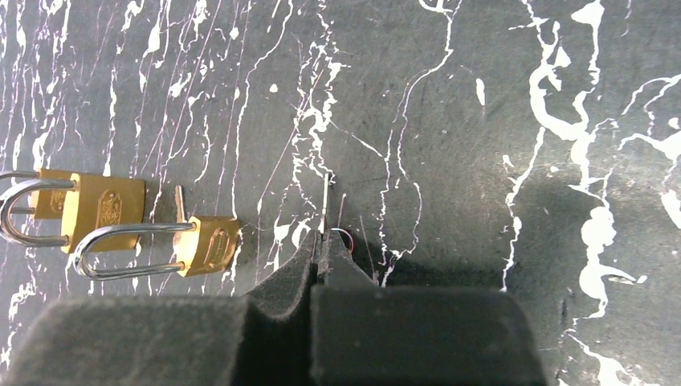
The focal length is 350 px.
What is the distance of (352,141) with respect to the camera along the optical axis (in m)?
0.15

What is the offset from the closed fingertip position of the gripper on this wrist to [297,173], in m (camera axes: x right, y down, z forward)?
(-0.013, -0.029, 0.020)

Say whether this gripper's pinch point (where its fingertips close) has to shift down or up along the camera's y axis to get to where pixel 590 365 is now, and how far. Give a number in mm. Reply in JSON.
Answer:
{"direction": "down", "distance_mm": 35}

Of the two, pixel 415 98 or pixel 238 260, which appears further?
pixel 238 260

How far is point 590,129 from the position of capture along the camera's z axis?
11.1cm

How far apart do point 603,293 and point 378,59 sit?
119 millimetres

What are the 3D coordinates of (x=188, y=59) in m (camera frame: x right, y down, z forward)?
(-0.096, -0.086, 0.218)

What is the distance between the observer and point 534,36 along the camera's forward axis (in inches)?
4.76

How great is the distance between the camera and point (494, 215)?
0.12 meters

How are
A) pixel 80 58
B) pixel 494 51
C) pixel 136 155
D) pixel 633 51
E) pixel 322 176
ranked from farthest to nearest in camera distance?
pixel 80 58
pixel 136 155
pixel 322 176
pixel 494 51
pixel 633 51

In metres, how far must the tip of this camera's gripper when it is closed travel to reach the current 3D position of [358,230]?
0.02

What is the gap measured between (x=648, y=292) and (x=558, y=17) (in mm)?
92

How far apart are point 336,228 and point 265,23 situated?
117 mm

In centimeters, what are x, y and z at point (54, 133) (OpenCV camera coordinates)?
(-25.8, -5.6, 30.9)

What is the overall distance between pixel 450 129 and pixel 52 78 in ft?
1.20

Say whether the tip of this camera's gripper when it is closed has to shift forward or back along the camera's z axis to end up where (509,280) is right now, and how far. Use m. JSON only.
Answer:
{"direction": "back", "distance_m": 0.029}

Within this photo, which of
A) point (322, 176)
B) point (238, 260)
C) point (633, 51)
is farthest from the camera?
point (238, 260)

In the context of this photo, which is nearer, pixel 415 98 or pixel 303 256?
pixel 303 256

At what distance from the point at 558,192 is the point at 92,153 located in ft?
1.03

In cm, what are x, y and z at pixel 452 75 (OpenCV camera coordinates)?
(4.3, -4.7, 13.5)

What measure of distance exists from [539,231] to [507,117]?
41 millimetres

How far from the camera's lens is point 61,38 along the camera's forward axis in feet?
1.02

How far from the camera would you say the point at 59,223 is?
29.6 centimetres

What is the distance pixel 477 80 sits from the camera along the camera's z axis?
0.426 ft

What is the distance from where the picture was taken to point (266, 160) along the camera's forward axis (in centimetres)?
18.0

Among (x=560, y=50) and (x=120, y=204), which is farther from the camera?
(x=120, y=204)

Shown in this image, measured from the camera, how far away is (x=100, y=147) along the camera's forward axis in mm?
266
